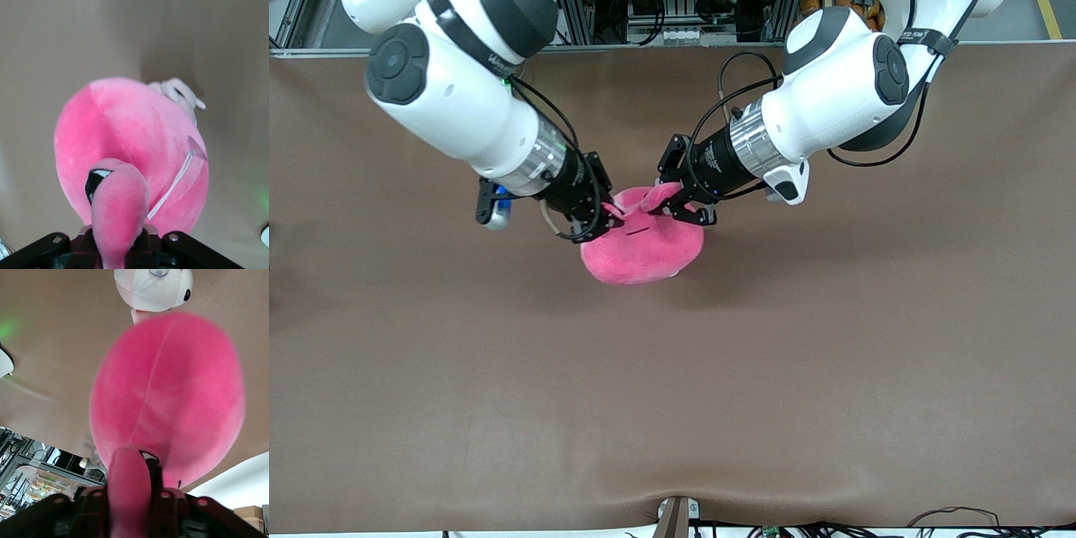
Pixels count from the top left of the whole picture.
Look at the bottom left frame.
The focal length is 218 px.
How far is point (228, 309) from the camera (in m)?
0.44
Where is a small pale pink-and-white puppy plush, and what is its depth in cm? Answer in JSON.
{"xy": [154, 285], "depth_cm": 28.7}
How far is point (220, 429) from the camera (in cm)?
17.2
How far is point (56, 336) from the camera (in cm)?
60.6
